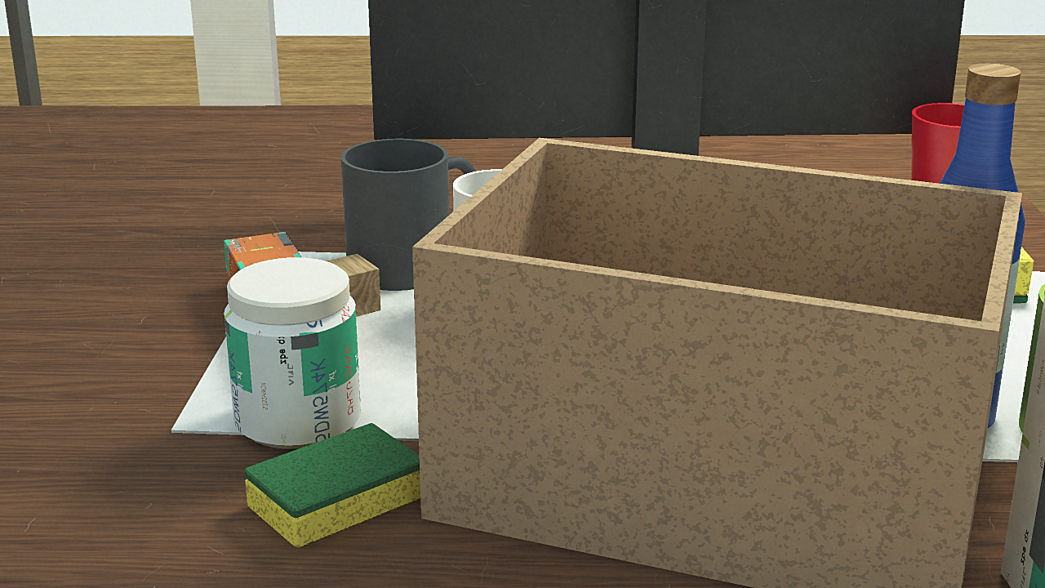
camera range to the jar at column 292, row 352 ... 89 cm
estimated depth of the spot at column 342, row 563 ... 81 cm
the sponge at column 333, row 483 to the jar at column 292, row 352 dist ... 9 cm
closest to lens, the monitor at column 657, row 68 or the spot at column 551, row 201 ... the spot at column 551, row 201
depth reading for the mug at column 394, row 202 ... 111 cm
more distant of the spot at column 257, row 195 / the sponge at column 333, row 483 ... the spot at column 257, row 195
